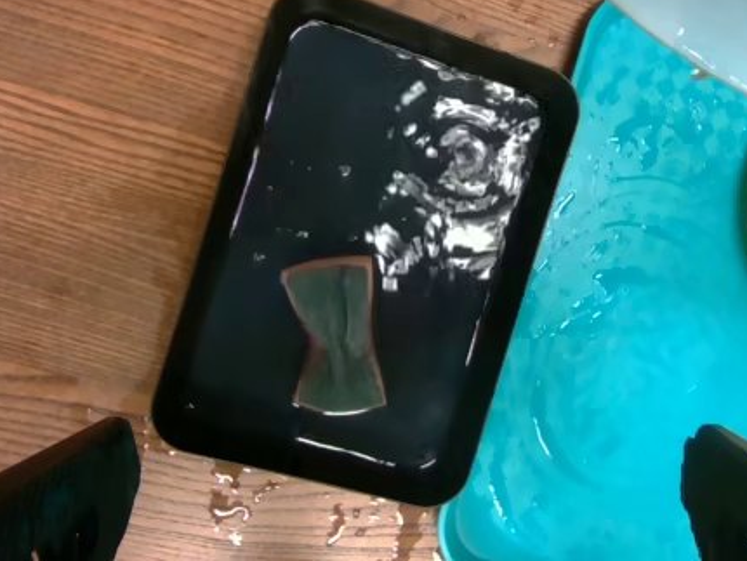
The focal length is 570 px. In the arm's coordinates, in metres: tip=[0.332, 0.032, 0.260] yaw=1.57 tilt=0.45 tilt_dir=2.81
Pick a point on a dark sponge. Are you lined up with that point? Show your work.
Dark sponge: at (336, 337)
Going straight down, the gripper lands at: (346, 295)
Gap right in the picture ≈ -0.006 m
Gap up in the picture ≈ -0.026 m
Picture right, in the arm's axes = (cos(yaw), sin(yaw)) = (cos(1.57), sin(1.57)) = (0.001, 1.000)
Picture up, in the arm's axes = (-sin(yaw), cos(yaw)) = (-1.000, 0.001)
Move = gap right · picture right + gap up · picture up = -0.006 · (0.001, 1.000) + (-0.026) · (-1.000, 0.001) = (0.026, -0.006) m
New position = tip + move = (0.332, 0.032) + (0.026, -0.006) = (0.358, 0.026) m
Length of the move = √(0.026² + (-0.006)²) = 0.027 m
Lined up (within 0.02 m)? 0.027 ≥ 0.02, so no
